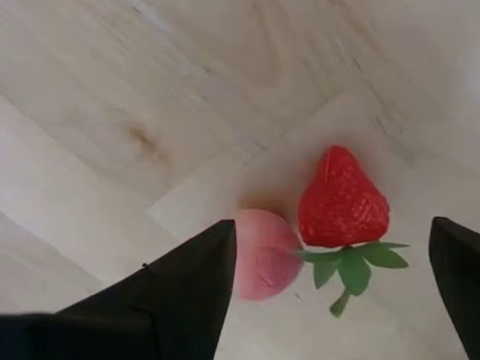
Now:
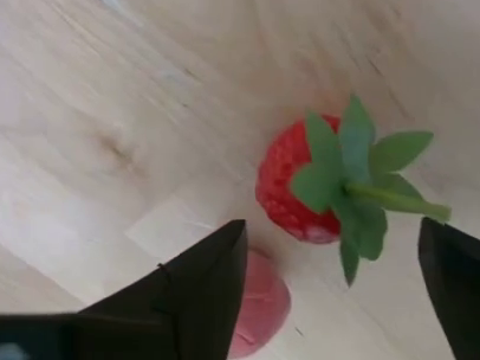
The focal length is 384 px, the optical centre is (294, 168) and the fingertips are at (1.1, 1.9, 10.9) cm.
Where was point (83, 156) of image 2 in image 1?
[112, 144]
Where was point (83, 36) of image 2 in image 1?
[121, 41]
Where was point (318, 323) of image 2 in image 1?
[318, 294]
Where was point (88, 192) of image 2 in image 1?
[114, 176]
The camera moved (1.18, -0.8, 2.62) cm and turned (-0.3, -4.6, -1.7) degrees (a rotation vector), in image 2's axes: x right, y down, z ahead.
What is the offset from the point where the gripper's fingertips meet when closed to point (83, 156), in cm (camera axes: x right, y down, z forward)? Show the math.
In image 1: (112, 144)
Lens distortion: small
Corrected for the turn = (112, 144) rotated by (0.3, 4.6, 1.7) degrees = (149, 138)
Shift in x = 149 − 83 = 66 px
Pixels from centre = 149 − 294 = -145 px
Depth = (focal length × move right − pixels from centre × move ahead) ÷ shift = (384 × 1.18 − (-145) × 2.62) ÷ 66 = (453.12 − (-379.9)) ÷ 66 = 833.02 ÷ 66 = 12.6 cm
Right of the camera = (x − centre x) × depth ÷ focal length = (83 − 294) × 12.6 ÷ 384 = -6.9 cm
Down from the camera = (y − centre y) × depth ÷ focal length = (156 − 168) × 12.6 ÷ 384 = -0.4 cm
From the fingertips = (right, down, depth) − fingertips = (-6.9, -0.4, 12.6) − (1.1, 1.9, 10.9) = (-8.0, -2.3, 1.7) cm
Between the fingers? no
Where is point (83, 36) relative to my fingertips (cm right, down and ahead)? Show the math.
In image 1: (121, 41)
Lens distortion: small
Corrected for the turn = (121, 41) rotated by (0.3, 4.6, 1.7) degrees = (160, 38)
Shift in x = 160 − 83 = 77 px
Pixels from centre = 160 − 294 = -134 px
Depth = (focal length × move right − pixels from centre × move ahead) ÷ shift = (384 × 1.18 − (-134) × 2.62) ÷ 77 = (453.12 − (-351.08)) ÷ 77 = 804.2 ÷ 77 = 10.4 cm
Right of the camera = (x − centre x) × depth ÷ focal length = (83 − 294) × 10.4 ÷ 384 = -5.7 cm
Down from the camera = (y − centre y) × depth ÷ focal length = (36 − 168) × 10.4 ÷ 384 = -3.6 cm
From the fingertips = (right, down, depth) − fingertips = (-5.7, -3.6, 10.4) − (1.1, 1.9, 10.9) = (-6.8, -5.5, -0.5) cm
Between the fingers? no
